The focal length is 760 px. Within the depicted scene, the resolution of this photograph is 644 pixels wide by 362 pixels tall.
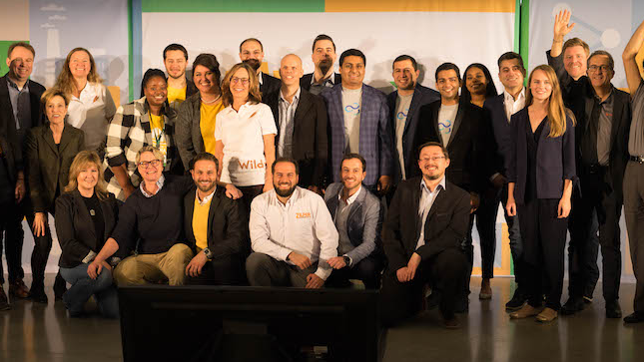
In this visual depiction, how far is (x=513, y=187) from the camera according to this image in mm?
4751

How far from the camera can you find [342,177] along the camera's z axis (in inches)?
183

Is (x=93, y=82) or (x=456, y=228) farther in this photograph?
(x=93, y=82)

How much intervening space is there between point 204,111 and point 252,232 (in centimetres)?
94

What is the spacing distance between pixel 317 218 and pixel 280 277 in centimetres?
42

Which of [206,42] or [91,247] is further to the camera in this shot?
[206,42]

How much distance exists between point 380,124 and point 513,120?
84 centimetres

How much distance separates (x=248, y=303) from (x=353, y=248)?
3249 mm

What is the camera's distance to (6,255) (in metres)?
5.24

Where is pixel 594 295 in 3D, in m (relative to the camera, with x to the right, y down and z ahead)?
(1.98, 0.83, 5.54)

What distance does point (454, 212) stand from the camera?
4.58m

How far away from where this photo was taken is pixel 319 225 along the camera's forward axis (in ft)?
14.9

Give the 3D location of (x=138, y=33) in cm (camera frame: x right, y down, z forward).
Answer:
(-151, -122, 619)

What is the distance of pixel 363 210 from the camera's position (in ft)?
15.4

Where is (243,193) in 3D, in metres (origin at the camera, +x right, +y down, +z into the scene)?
(-0.52, 0.09, 4.94)

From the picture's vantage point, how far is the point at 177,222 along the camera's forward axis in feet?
15.7

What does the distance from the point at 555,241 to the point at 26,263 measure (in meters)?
4.39

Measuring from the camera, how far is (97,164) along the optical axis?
489cm

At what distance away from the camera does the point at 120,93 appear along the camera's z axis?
6215 mm

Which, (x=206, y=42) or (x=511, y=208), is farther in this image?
(x=206, y=42)

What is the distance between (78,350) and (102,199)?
1241 mm
